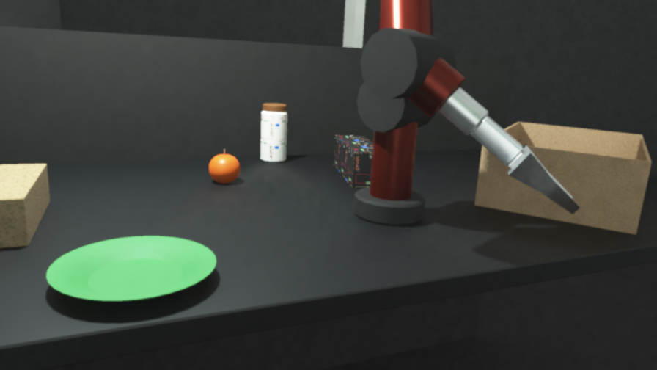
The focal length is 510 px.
distance camera to the plate at (x=131, y=268): 596 millimetres.
farther-by pixel (x=39, y=75) vs the box at (x=354, y=159): 198 millimetres.
the jar at (x=273, y=133) observed depth: 1180 millimetres.
pixel (x=161, y=237) range from camera: 655 millimetres.
depth reading for pixel (x=555, y=197): 627 millimetres.
